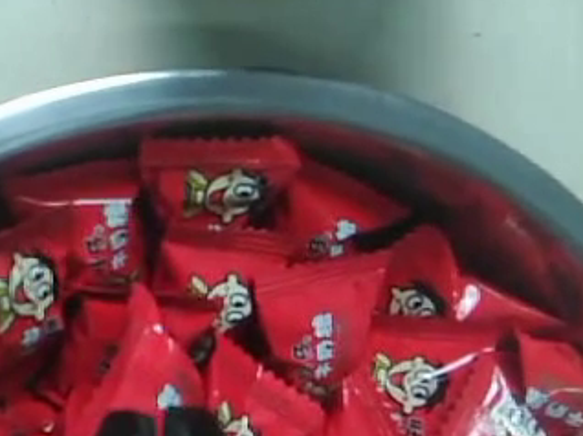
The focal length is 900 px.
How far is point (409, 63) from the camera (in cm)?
20.4
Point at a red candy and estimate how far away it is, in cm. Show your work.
Location: (211, 184)
Edges: (147, 184), (289, 182)
Apparent size = √((289 - 147)² + (184 - 182)²) = 142 px
Physical size ≈ 2.6 cm
Depth = focal length × physical size / apparent size = 900 × 2.6 / 142 = 16.5 cm
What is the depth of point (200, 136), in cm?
16.0
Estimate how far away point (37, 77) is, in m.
0.181
